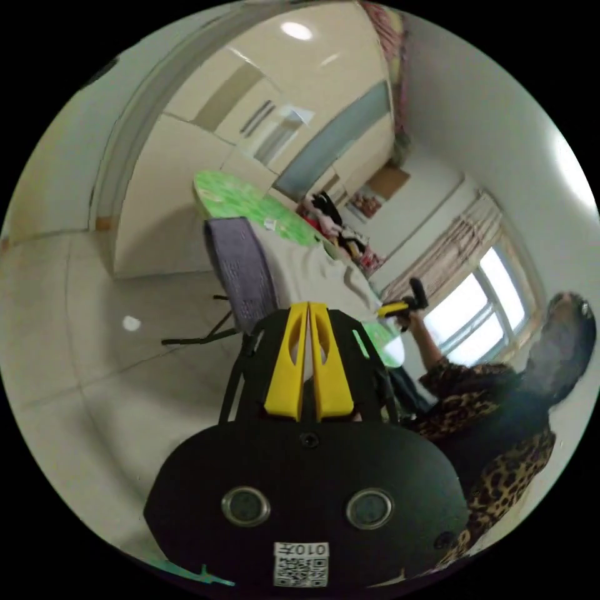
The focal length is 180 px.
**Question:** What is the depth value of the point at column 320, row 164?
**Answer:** Looks like 1.591 meters.

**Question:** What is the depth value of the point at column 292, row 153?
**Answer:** Looks like 1.240 meters.

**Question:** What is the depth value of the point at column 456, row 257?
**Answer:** Looks like 2.192 meters.

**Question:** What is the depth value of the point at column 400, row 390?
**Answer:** Looks like 1.072 meters.

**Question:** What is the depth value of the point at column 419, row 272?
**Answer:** Looks like 2.549 meters.

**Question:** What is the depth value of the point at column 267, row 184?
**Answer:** Looks like 1.364 meters.

